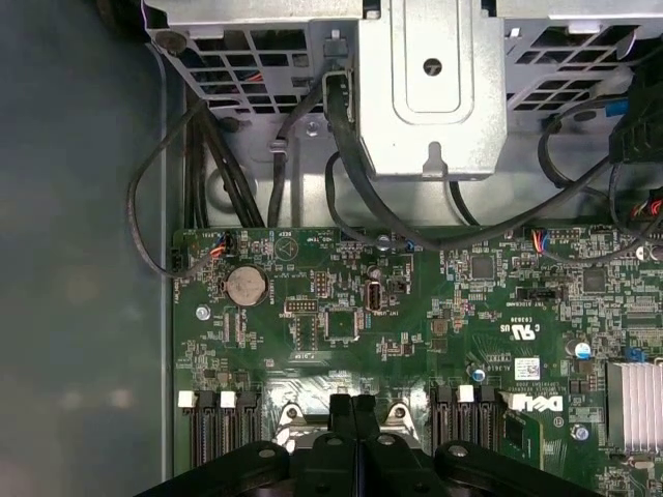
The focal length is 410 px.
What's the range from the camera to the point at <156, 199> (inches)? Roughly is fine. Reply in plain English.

From the viewpoint of this photo, the point at <156, 199> is 8 inches away.

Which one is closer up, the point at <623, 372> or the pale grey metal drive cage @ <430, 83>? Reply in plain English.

When the point at <623, 372> and the pale grey metal drive cage @ <430, 83> are compared by distance to the camera, the closer is the pale grey metal drive cage @ <430, 83>.

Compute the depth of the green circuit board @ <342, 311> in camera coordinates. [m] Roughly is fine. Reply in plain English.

The green circuit board @ <342, 311> appears at a camera distance of 0.21 metres.

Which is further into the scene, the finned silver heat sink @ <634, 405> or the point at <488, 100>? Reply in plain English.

Checking the finned silver heat sink @ <634, 405> against the point at <488, 100>, the farther from the camera turns out to be the finned silver heat sink @ <634, 405>.

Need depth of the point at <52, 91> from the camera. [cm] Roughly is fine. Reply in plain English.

The point at <52, 91> sits 13 centimetres from the camera.

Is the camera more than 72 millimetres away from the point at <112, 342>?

Yep

